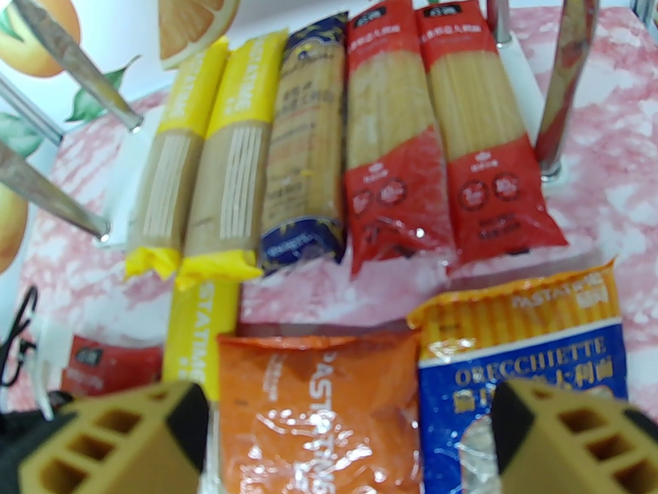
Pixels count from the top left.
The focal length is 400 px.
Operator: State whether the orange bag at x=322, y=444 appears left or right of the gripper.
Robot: left
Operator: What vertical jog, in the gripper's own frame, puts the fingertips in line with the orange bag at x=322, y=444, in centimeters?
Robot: 18.0 centimeters down
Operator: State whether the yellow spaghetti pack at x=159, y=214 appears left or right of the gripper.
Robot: left
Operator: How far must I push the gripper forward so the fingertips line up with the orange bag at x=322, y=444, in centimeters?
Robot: 9.1 centimeters
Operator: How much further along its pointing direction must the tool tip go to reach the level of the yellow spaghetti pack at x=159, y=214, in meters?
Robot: 0.227 meters
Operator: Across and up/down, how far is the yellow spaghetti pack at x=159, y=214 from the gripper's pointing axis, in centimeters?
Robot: 16.9 centimeters to the left, 5.8 centimeters down
